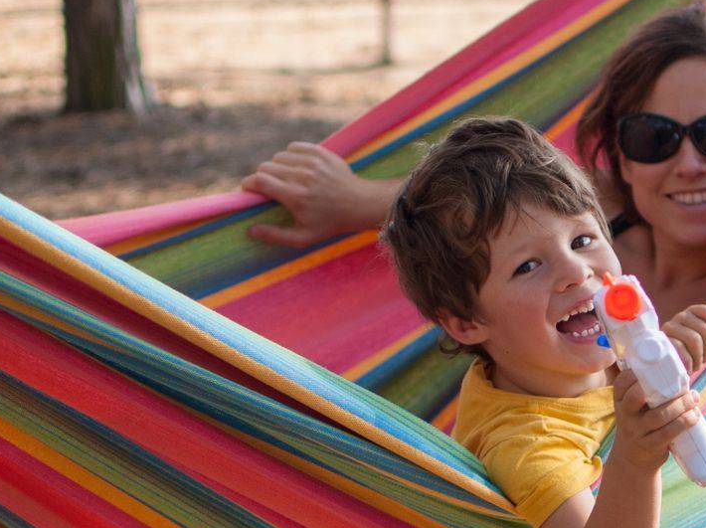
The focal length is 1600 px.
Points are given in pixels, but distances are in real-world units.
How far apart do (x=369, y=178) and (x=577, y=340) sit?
2.44 ft

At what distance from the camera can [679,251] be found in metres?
1.92

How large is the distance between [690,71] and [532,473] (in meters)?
0.71

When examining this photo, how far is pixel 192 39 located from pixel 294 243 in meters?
5.07

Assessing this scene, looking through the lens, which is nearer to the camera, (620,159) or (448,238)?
(448,238)

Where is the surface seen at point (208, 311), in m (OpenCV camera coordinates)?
(-0.13, 0.04, 1.43)

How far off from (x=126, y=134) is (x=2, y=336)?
3.60 metres

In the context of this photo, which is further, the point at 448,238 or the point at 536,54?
the point at 536,54

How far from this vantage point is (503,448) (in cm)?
139

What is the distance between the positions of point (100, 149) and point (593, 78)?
2.85m

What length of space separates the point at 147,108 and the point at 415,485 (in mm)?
4016

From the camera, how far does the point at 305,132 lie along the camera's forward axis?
16.7ft

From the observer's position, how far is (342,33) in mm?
6980

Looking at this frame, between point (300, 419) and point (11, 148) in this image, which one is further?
point (11, 148)

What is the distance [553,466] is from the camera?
1358 mm

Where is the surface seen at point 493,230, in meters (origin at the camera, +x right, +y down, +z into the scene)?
(0.12, -0.03, 1.38)

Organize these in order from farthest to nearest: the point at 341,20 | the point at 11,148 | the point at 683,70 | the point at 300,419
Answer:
the point at 341,20
the point at 11,148
the point at 683,70
the point at 300,419

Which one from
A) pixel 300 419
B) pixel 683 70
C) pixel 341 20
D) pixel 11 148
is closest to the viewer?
pixel 300 419

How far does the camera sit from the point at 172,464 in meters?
1.44

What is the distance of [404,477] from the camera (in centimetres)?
135

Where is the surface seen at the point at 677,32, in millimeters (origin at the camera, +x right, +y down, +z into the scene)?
(387, -276, 1909)

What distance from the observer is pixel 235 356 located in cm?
138

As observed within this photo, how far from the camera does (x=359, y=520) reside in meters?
1.42
